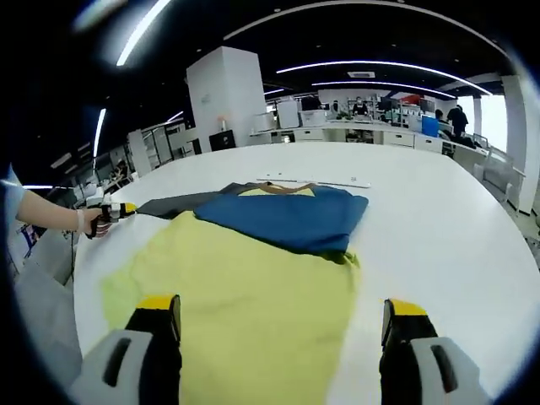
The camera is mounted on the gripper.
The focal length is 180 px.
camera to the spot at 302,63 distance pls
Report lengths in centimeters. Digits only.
324.6
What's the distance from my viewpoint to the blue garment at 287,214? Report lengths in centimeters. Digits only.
27.5
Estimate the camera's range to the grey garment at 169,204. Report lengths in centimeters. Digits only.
44.0
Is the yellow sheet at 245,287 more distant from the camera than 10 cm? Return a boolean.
True
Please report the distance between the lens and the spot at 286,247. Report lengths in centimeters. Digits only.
22.2
